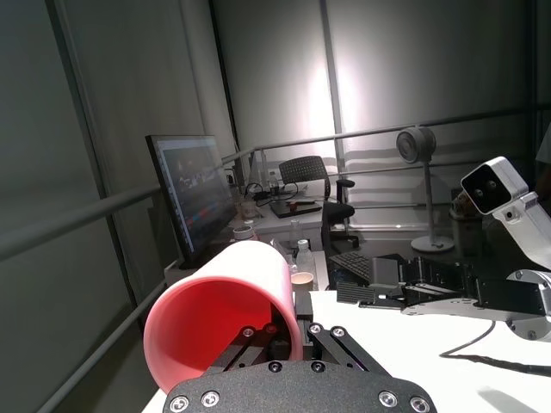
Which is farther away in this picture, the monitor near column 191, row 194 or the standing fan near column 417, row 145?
Probably the standing fan.
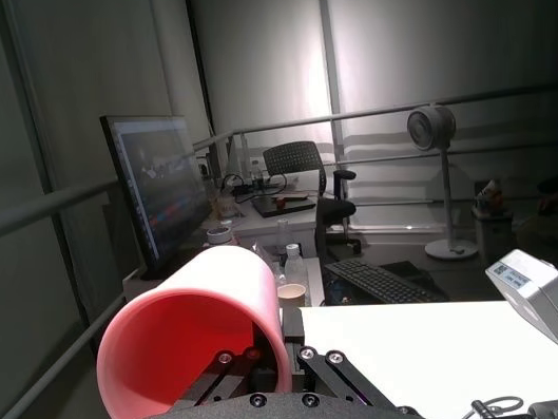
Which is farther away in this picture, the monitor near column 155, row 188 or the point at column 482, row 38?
Probably the point at column 482, row 38.
